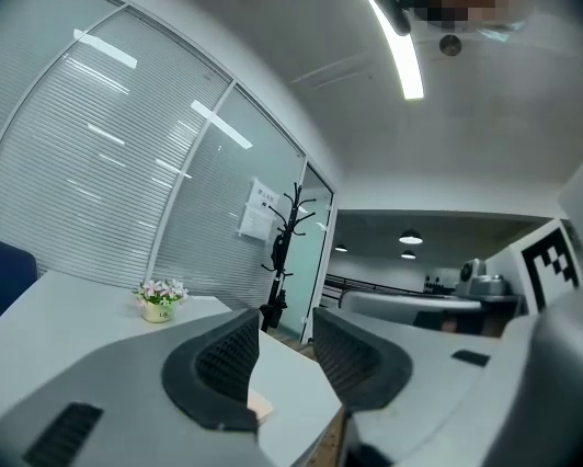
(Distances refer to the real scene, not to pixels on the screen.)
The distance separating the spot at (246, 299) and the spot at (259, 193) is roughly 0.90 m.
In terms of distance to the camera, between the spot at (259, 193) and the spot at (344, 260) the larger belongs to the spot at (344, 260).
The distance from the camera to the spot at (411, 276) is 4.46 m.
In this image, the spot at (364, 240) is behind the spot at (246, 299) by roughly 3.42 m.
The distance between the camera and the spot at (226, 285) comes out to 1.16 m.
